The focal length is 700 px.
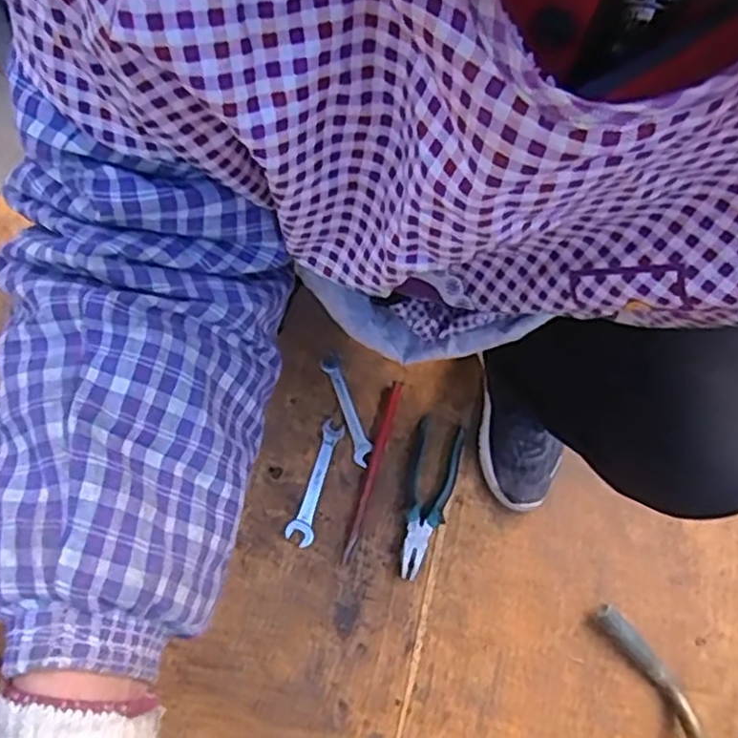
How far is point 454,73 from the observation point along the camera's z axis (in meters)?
0.18

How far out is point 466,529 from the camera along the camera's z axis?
2.906 feet

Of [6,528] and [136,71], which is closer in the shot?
[136,71]

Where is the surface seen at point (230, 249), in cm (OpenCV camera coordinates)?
(-6.2, -5.3, 30.8)

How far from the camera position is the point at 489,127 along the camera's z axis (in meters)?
0.18

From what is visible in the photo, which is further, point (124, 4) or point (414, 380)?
point (414, 380)

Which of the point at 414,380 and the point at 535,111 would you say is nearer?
the point at 535,111

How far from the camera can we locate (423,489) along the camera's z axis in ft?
2.86

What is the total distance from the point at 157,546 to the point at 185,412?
0.174 feet

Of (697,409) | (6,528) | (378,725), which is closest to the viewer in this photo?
(6,528)

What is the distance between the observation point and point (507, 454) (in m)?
0.87

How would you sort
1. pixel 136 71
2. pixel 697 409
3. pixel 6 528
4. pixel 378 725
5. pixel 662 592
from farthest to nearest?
1. pixel 662 592
2. pixel 378 725
3. pixel 697 409
4. pixel 6 528
5. pixel 136 71

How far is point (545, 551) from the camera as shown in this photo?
0.89 metres

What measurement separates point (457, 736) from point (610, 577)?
0.891 ft

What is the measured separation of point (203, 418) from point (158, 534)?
4.9cm

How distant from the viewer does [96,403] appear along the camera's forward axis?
0.27 m

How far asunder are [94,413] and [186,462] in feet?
0.14

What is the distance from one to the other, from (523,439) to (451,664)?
284 millimetres

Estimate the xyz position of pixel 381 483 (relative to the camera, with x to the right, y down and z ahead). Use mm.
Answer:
(15, 143, 878)

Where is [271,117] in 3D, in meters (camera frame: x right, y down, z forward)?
(-0.029, -0.074, 0.205)

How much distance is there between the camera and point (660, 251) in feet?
0.86

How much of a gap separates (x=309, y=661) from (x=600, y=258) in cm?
68.4

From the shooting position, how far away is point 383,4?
0.20 m
